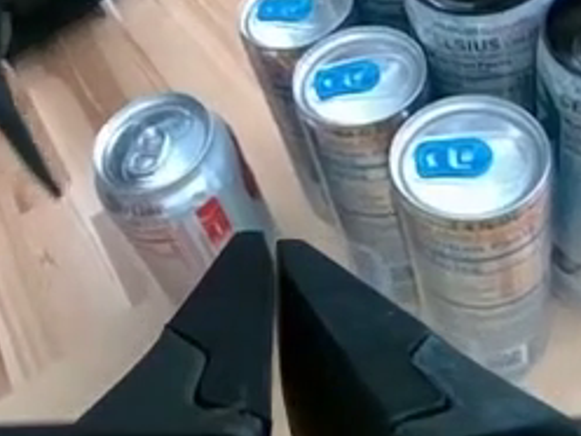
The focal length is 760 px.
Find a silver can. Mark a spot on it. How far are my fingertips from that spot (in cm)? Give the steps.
Where the fingertips would meet: at (288, 264), depth ≈ 10.9 cm
Silver can: at (469, 155), depth ≈ 25.3 cm
Ahead = object depth − fingertip depth = 25.3 − 10.9 = 14.4 cm
Right of the fingertips ≈ 7.4 cm
Down from the fingertips ≈ -1.1 cm
Distance = √(ahead² + right² + down²) = √(14.4² + 7.4² + (-1.1)²) = 16.2 cm
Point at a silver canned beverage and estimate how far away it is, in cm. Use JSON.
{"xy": [359, 76], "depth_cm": 29.1}
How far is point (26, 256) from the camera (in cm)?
52.8
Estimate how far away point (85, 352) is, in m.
0.41
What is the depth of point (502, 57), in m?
0.27
